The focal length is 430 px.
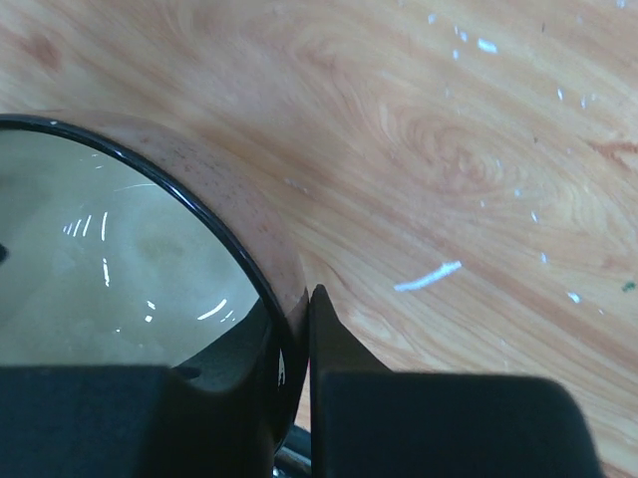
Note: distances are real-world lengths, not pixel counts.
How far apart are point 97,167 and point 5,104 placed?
106 millimetres

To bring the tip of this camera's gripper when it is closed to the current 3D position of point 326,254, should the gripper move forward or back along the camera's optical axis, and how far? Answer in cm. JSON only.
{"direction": "forward", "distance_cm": 6.1}

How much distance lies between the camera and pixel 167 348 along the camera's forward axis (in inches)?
6.57

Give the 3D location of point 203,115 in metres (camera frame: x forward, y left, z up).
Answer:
(0.196, 0.053, 0.057)

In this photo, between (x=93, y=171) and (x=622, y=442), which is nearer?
(x=93, y=171)

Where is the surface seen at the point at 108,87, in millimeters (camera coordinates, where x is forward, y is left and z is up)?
(196, 97, 70)

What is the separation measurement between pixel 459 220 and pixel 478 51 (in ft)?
0.244

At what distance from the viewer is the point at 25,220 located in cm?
13.9

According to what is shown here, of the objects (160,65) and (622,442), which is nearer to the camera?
(160,65)

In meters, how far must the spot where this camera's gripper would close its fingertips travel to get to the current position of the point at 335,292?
0.069

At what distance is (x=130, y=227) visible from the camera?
0.158 metres

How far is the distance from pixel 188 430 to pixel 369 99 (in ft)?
0.566

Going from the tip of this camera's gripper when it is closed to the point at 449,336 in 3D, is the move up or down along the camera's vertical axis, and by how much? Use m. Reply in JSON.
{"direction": "down", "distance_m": 0.031}

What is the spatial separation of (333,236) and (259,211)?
94 mm

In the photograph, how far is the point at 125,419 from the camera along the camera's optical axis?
0.031 m

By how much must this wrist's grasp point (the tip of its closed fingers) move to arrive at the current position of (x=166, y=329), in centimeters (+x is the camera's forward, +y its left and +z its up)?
(1.9, 5.2, -1.7)

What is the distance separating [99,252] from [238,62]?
0.100 meters

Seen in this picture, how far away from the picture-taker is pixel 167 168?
0.097 m

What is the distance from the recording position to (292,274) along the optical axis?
11.8 centimetres

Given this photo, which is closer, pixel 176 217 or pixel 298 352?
pixel 298 352

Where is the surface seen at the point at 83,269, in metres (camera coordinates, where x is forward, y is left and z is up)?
(0.157, 0.087, -0.011)

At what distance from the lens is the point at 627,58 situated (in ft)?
0.587

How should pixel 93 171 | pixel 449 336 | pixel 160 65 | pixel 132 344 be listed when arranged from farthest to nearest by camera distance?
1. pixel 449 336
2. pixel 160 65
3. pixel 132 344
4. pixel 93 171

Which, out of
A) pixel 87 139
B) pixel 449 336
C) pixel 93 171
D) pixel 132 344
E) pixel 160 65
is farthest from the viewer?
pixel 449 336

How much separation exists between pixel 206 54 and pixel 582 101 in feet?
0.543

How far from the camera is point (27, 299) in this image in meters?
0.149

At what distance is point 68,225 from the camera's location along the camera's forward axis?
0.148m
